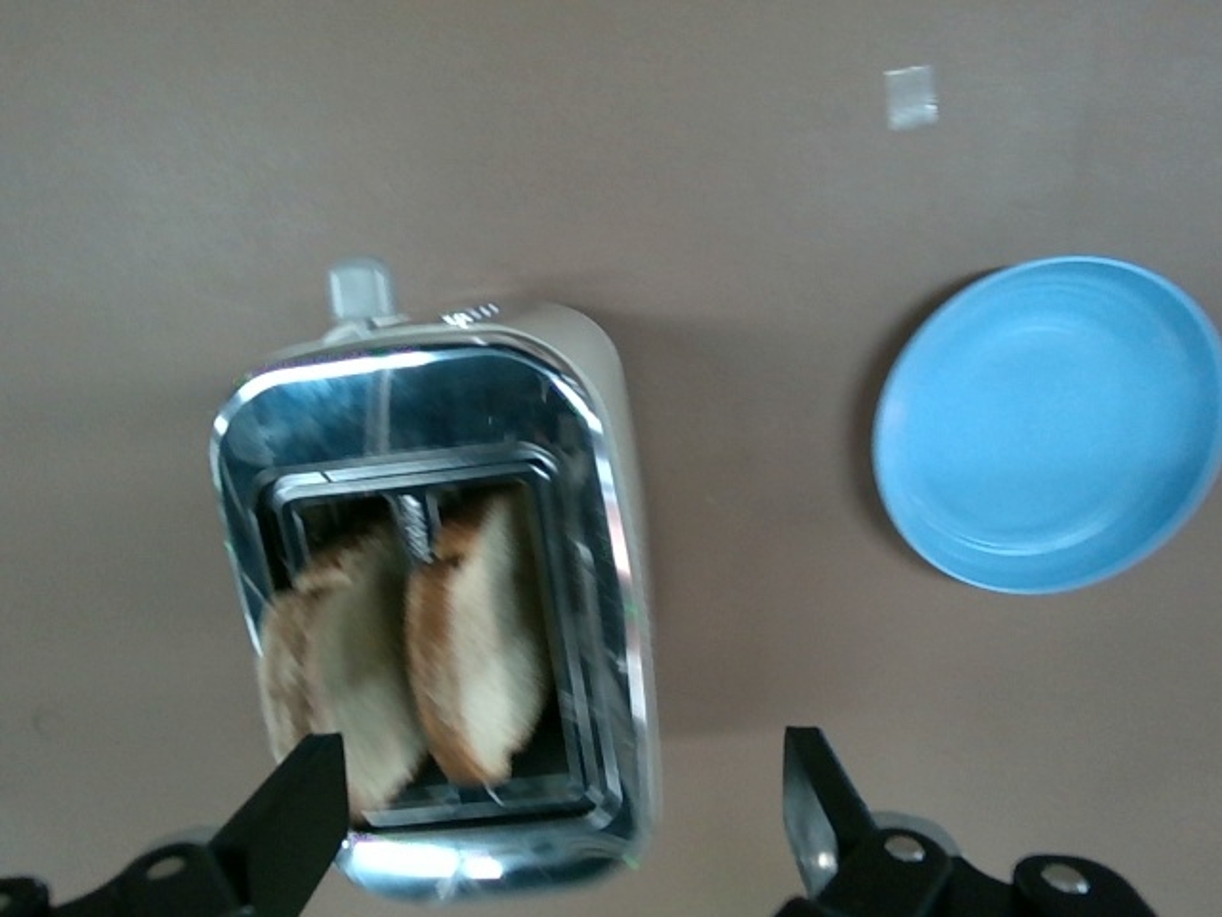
To reach the slice at column 478, row 635, does the blue plate at column 1051, row 419 need to go left or right, judging by the image?
left
In comparison to the blue plate at column 1051, row 419, how is the slice at column 478, row 635 placed relative to the camera: closer or farther?
closer
Which direction in the image, down or up, should the blue plate at column 1051, row 419 be moved toward the slice at column 478, row 635?
down
